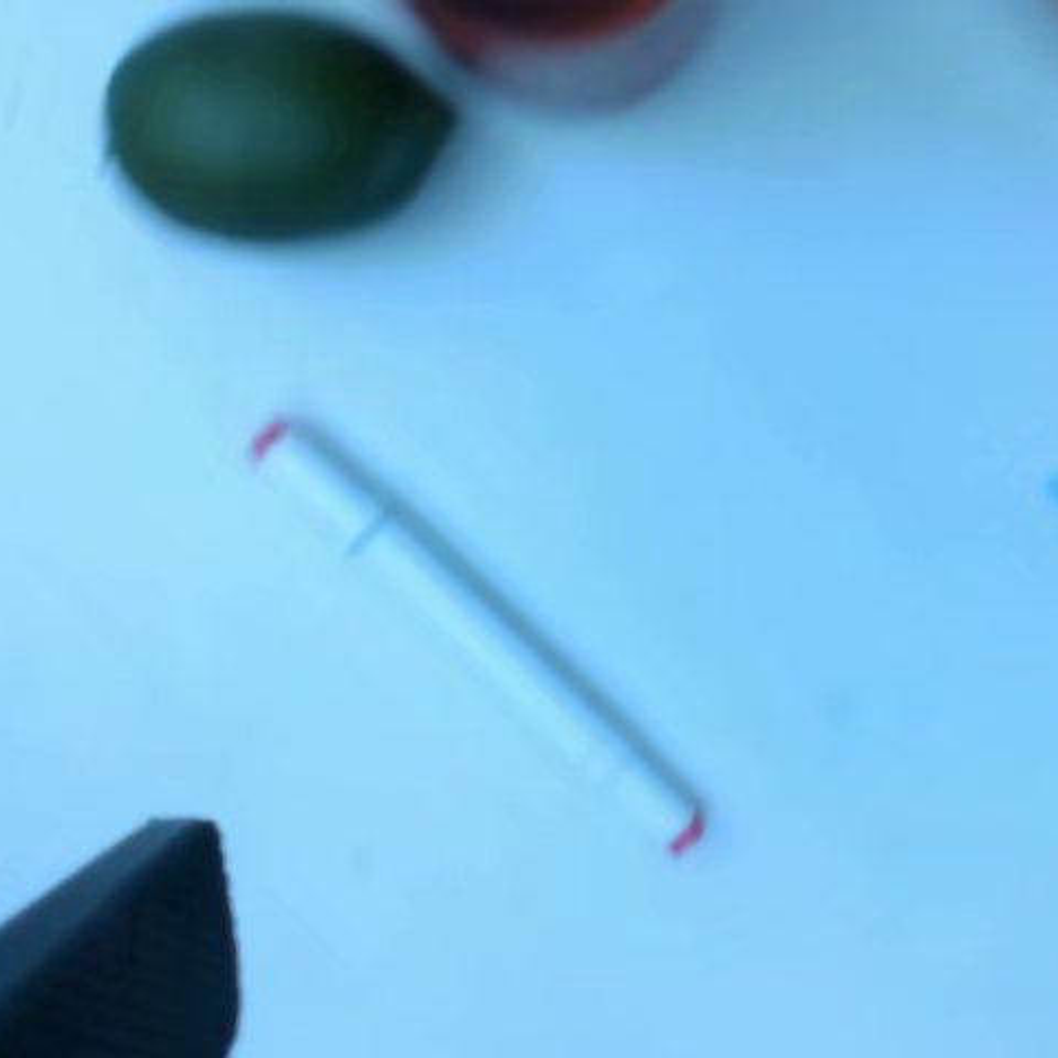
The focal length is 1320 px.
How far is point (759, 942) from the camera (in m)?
0.357
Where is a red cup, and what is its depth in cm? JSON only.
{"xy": [554, 34], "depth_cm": 27.3}
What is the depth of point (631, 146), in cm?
33.6
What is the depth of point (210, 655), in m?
0.343
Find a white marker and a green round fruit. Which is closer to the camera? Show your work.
White marker: at (479, 635), depth ~ 34.5 cm
Green round fruit: at (281, 124), depth ~ 29.1 cm
Comparison: 29.1 < 34.5
Closer: green round fruit
